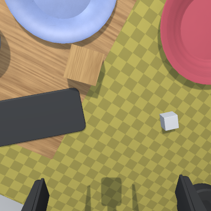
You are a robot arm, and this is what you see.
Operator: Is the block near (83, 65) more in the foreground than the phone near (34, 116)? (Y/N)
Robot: Y
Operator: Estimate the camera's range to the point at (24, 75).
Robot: 34.3 centimeters
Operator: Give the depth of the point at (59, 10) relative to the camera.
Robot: 32.0 centimeters
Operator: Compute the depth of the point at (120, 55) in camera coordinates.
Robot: 35.0 centimeters
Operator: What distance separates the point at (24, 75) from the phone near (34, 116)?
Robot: 6.8 centimeters
